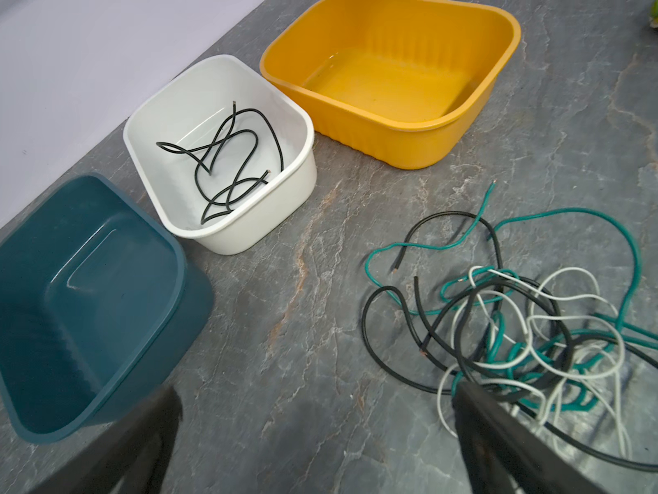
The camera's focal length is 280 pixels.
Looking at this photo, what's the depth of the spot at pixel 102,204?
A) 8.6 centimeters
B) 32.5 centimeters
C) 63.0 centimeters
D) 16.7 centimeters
B
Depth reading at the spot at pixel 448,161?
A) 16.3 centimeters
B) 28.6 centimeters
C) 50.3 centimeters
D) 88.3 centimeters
B
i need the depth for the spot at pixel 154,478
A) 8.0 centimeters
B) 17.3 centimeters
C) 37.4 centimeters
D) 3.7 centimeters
A
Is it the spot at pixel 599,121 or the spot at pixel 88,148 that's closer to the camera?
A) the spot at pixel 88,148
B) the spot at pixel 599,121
B
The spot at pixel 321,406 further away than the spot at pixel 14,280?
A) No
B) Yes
A
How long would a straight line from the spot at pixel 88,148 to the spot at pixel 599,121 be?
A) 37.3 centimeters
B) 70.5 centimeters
B
